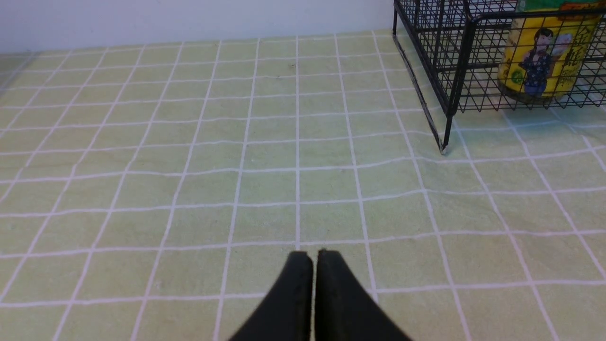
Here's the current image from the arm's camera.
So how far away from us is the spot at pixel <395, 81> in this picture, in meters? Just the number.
0.456
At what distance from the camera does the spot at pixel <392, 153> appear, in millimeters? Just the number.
363
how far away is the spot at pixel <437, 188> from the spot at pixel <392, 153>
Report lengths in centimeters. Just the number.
5.2
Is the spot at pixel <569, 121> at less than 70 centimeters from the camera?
yes
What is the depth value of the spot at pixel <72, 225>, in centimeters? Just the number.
32.0
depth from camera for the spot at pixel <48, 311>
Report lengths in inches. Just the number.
10.5
